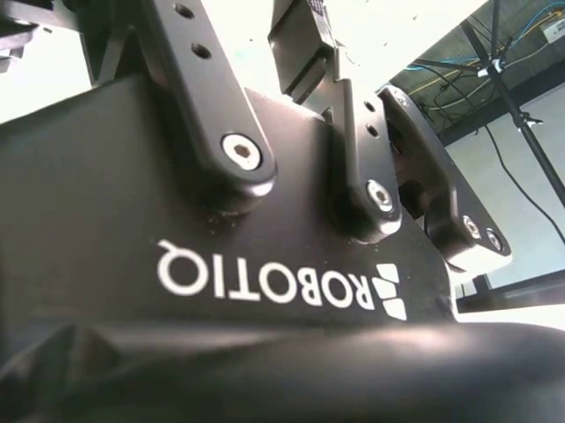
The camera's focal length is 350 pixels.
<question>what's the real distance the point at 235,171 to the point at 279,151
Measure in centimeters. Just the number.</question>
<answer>3.1</answer>
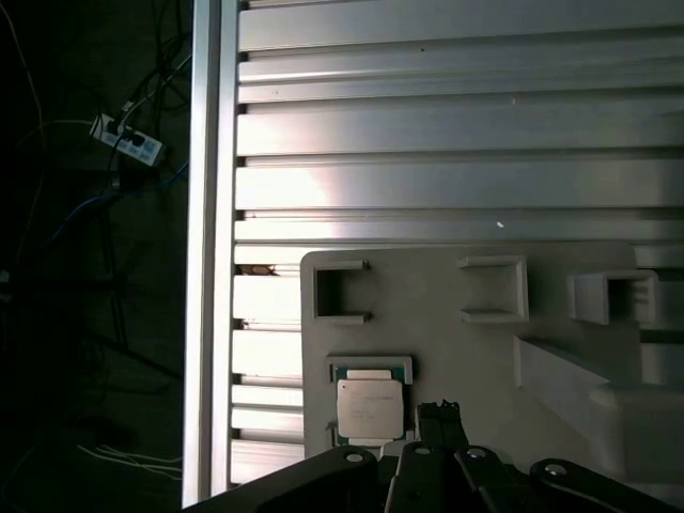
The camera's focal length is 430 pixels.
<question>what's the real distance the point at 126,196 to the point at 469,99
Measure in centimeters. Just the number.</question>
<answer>117.1</answer>
